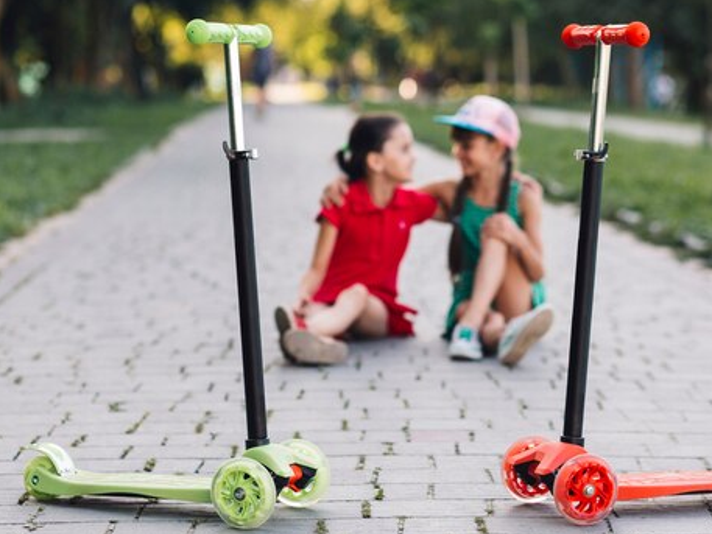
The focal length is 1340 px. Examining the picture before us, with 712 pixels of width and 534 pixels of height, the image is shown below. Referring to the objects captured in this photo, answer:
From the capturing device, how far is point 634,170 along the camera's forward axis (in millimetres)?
16243

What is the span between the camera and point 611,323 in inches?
287

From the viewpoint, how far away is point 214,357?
6.39 metres

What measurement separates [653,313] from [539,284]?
1318 millimetres

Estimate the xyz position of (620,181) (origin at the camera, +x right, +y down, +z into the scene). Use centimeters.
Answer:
(294, -95, 1475)

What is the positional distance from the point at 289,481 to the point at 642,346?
10.6 feet

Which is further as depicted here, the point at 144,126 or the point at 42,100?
the point at 42,100

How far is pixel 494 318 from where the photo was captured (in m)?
6.31

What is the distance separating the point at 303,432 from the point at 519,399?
1007mm

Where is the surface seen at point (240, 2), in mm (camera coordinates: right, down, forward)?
(-3401, -7821, 39693)

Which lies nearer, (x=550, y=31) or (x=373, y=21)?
(x=550, y=31)

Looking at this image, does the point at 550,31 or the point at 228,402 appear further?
the point at 550,31

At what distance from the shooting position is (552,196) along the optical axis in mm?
14252

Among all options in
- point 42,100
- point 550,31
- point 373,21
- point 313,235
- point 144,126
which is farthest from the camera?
point 373,21

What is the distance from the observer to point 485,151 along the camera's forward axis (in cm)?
612

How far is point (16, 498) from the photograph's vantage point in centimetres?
414

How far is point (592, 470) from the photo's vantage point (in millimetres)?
3762

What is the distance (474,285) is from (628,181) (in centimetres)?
885

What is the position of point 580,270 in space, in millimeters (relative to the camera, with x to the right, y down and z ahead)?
(626, 9, 3715)

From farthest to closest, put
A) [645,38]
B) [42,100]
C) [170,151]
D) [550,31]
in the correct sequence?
[550,31] → [42,100] → [170,151] → [645,38]

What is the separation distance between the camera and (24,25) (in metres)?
36.5

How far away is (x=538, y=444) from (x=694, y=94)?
120ft

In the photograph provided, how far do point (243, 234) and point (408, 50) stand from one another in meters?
63.6
